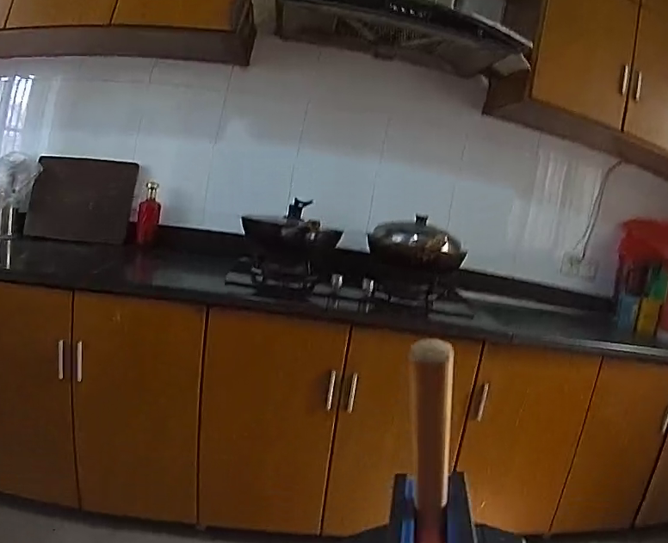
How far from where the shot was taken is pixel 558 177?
77.43 inches

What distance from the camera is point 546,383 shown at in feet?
4.774

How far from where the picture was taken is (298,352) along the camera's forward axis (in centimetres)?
137.0

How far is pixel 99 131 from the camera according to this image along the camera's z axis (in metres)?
1.780

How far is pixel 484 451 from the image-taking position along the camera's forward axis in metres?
1.470

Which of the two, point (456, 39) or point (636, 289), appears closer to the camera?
point (456, 39)

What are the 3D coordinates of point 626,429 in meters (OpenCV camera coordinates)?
(0.970, 0.511, 1.513)

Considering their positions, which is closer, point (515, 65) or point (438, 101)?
point (515, 65)

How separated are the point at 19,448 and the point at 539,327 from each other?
1659 mm

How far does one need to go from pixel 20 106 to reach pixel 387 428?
180.4 centimetres

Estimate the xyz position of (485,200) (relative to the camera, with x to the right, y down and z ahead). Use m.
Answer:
(0.563, -0.282, 1.947)

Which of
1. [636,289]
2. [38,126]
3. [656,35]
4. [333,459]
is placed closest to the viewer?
[333,459]

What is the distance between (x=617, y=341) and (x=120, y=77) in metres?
1.983

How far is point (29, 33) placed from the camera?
1413mm

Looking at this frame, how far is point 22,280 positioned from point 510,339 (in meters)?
1.371

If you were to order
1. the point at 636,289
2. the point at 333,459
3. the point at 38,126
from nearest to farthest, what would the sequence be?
the point at 333,459
the point at 38,126
the point at 636,289

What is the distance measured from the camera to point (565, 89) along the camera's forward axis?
5.081 ft

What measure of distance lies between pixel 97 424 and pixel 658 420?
1.802 meters

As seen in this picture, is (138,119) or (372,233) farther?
(138,119)

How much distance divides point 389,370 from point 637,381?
0.838 metres

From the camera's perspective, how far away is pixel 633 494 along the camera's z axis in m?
1.561

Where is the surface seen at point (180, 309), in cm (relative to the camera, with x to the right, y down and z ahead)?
(-39.6, 8.6, 132.2)

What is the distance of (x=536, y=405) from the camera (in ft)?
4.807
